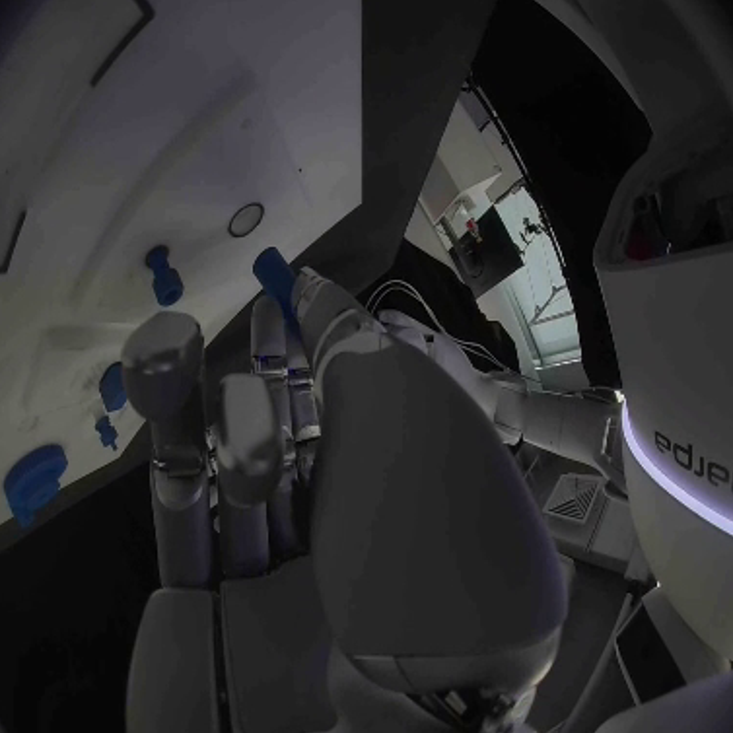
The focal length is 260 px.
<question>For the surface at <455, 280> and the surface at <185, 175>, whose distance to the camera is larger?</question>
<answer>The surface at <455, 280></answer>
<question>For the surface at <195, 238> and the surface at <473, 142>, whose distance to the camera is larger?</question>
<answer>The surface at <473, 142></answer>
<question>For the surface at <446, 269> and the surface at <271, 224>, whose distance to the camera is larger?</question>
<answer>The surface at <446, 269></answer>
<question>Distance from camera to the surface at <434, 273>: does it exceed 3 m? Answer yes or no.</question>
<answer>No</answer>
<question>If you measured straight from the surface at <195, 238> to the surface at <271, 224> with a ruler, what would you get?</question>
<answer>0.06 m</answer>
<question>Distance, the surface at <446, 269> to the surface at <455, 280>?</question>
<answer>0.08 m</answer>
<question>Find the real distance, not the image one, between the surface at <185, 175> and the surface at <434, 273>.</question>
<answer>1.46 m</answer>
